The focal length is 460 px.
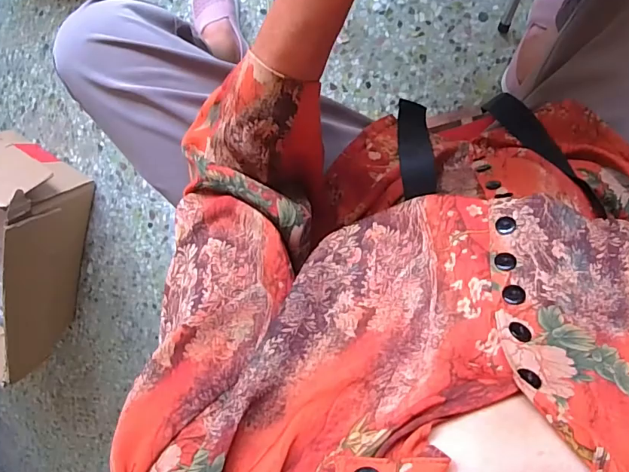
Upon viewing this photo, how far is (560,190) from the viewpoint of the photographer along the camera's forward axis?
12.68 inches

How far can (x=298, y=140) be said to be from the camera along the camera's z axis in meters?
0.320

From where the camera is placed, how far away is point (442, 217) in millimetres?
284

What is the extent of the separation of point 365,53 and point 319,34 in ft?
1.946

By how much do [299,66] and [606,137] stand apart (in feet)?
0.977

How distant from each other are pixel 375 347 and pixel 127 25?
35.1 cm

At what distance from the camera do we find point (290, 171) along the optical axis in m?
0.339

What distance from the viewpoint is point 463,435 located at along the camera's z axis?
0.162m

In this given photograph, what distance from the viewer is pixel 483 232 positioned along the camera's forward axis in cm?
25.9

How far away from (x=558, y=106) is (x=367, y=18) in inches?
19.67

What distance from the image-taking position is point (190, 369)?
0.233m

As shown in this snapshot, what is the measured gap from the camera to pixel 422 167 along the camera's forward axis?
390 millimetres

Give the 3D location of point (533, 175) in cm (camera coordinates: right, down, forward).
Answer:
(17.2, -4.6, 33.5)

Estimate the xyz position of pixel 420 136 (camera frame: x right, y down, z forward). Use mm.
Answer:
(103, -98, 438)

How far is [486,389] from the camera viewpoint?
172mm

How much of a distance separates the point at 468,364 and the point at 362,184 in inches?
9.56

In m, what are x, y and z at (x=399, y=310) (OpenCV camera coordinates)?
(0.048, 0.043, 0.264)
